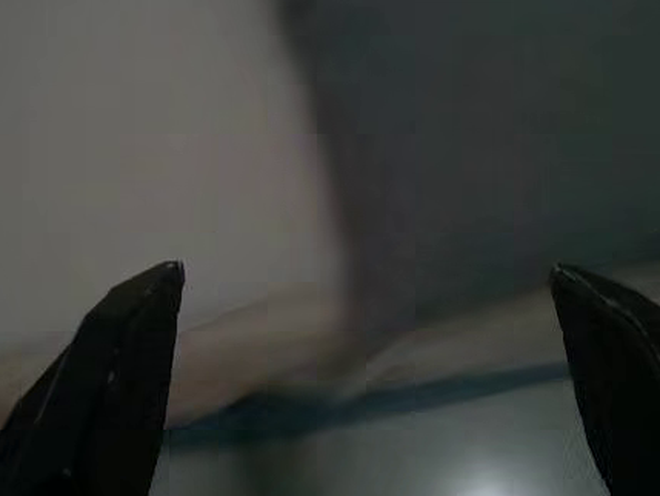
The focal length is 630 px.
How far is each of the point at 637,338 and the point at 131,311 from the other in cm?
7.0

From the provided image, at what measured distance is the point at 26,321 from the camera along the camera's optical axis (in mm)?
353

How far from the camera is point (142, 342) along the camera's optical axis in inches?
3.60

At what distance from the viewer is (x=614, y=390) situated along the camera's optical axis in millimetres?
92

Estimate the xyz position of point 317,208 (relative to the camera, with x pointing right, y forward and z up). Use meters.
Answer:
(-0.007, 0.359, 0.023)

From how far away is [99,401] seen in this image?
2.99 inches

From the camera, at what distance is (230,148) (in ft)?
1.237

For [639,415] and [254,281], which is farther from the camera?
[254,281]

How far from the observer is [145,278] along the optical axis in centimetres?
10.4

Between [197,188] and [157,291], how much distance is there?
27.8 centimetres

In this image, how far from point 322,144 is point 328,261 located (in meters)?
0.073

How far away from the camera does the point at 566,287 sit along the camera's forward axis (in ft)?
0.356

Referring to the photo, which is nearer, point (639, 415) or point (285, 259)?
point (639, 415)

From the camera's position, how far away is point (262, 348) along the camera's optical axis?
37.2 centimetres

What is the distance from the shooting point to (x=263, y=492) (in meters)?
0.857

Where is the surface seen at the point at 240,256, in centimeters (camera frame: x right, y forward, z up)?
(-5.1, 35.4, -0.5)

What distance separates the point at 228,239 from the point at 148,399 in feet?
0.872

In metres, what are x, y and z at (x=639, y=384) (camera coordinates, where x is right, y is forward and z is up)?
(0.041, 0.085, -0.018)

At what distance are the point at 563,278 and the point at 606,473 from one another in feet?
0.104

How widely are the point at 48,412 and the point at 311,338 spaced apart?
0.936ft
